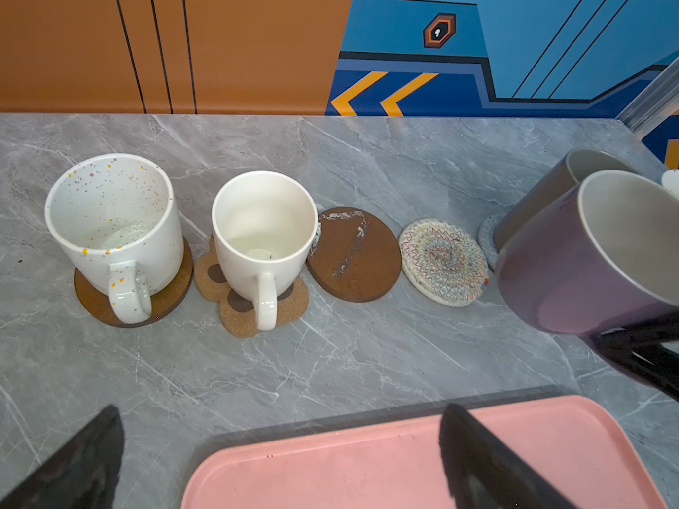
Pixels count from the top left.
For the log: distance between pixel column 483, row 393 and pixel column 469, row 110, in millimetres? 451
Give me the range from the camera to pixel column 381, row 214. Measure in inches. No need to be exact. 17
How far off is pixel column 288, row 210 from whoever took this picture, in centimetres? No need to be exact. 29
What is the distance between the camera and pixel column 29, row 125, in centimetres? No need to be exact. 35
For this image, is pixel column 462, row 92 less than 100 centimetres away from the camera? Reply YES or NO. YES
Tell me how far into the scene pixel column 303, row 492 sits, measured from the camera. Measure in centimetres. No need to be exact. 26
